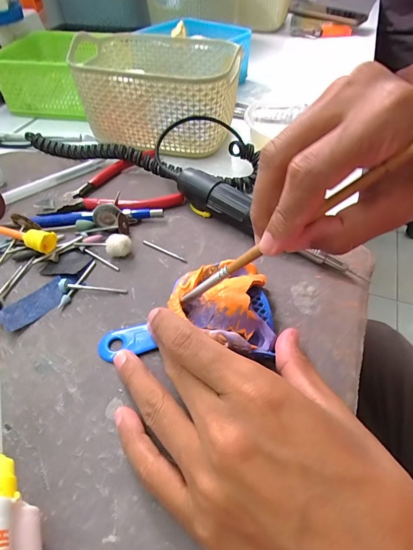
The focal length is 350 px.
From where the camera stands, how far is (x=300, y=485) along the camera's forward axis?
0.125m

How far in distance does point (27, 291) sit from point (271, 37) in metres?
0.679

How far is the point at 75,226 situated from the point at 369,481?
10.21 inches

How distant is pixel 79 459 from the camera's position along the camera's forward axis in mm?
174

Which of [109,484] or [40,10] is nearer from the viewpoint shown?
[109,484]

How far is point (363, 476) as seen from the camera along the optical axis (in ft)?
0.416

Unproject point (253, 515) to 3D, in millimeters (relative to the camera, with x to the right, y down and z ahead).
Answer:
(17, 89, 128)

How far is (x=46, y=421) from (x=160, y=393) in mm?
69

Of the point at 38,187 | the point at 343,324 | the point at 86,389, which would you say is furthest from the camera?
the point at 38,187

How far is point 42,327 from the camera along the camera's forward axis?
0.746ft

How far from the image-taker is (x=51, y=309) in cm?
23.6

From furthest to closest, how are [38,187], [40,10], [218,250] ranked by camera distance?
[40,10] > [38,187] > [218,250]

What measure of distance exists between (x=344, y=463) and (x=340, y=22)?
81.2cm

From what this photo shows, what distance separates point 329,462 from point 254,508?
0.032 meters

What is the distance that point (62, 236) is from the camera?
0.285 metres

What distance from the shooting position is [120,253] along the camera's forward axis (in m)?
0.264

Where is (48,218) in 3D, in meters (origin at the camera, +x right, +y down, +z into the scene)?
(-0.134, -0.048, 0.292)

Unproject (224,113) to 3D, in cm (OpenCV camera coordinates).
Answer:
(1.8, -16.2, 34.6)

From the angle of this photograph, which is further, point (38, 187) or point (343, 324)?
point (38, 187)

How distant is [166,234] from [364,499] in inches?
8.71

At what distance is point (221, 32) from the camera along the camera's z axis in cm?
49.9

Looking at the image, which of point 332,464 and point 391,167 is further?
point 391,167

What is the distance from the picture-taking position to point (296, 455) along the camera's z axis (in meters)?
0.129
